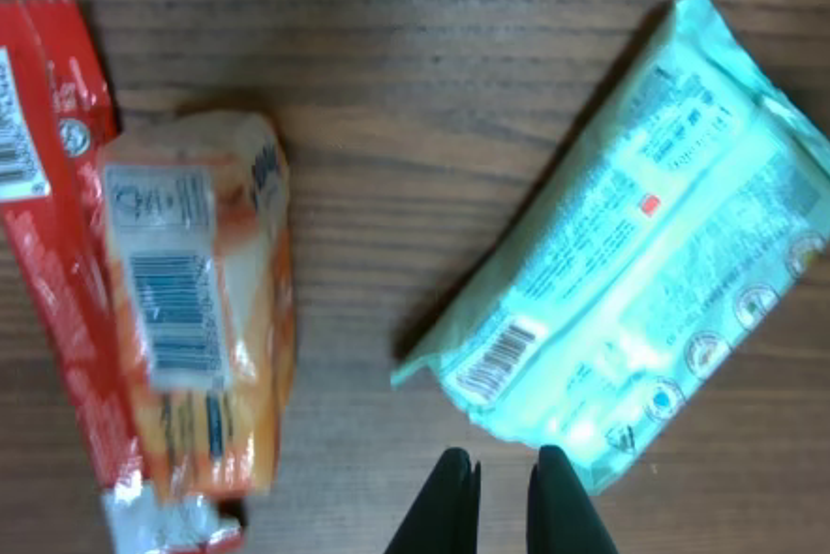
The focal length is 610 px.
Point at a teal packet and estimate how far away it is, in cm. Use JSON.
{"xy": [693, 203], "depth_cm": 15.9}
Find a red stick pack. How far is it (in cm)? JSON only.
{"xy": [4, 49], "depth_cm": 13.1}
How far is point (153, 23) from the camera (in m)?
0.143
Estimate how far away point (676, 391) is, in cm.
17.6
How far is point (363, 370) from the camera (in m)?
0.182
